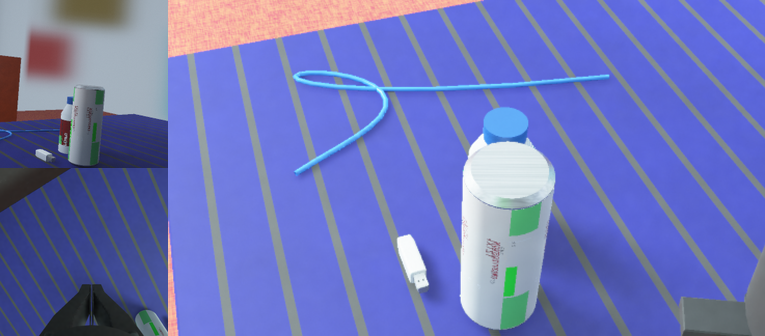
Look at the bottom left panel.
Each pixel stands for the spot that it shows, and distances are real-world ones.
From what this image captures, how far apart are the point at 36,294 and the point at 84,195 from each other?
0.264m

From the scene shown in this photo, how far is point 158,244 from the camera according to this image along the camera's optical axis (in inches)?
10.03

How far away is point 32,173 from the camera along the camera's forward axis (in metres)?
0.347

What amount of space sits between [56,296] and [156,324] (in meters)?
0.230

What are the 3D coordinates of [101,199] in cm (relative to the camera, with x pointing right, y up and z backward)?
(3.6, 11.2, -25.6)

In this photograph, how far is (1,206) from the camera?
433 mm

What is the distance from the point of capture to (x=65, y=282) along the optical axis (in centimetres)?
30.1

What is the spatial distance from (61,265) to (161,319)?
0.910 feet

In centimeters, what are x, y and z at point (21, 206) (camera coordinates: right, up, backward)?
(-13.8, 10.1, -28.3)

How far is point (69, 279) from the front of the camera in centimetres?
29.8

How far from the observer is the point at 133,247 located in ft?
0.865

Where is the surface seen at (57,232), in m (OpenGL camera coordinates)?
(-0.059, 0.045, -0.282)

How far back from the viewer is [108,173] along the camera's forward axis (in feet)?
0.805

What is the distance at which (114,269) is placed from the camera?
278 millimetres

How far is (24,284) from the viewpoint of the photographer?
316mm

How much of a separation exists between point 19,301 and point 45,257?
14.0cm

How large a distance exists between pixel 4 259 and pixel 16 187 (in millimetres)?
215
